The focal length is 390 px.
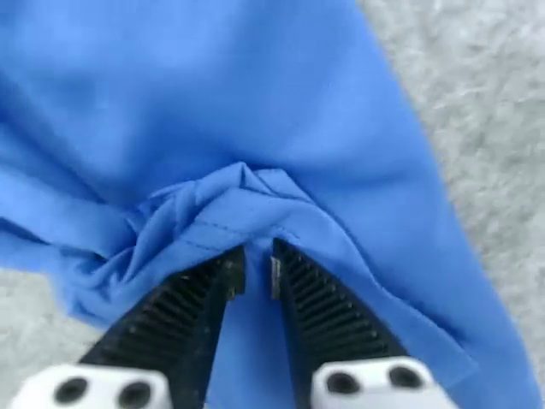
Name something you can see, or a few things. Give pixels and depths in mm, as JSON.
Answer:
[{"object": "blue cloth", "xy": [231, 200], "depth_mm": 112}]

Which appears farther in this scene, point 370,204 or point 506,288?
point 506,288

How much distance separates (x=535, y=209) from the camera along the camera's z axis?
0.123 metres

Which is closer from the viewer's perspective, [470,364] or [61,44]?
[61,44]

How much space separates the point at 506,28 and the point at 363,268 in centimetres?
7.5

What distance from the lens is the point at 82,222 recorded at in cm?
11.2

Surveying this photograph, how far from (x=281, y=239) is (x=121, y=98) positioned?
60mm

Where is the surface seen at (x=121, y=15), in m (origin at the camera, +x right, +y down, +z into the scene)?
(-0.037, -0.046, 0.094)

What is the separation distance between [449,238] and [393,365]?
0.054 meters

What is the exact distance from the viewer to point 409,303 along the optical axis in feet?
0.423

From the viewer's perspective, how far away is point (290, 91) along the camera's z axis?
10.1cm

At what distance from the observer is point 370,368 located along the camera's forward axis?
78 mm

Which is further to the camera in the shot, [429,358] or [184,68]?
[429,358]

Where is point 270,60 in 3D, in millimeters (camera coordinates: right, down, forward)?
(0, -36, 98)

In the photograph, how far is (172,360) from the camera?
8.3 centimetres

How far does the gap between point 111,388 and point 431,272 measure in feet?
0.313

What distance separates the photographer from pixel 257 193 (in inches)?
4.37

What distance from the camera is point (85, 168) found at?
0.366 ft
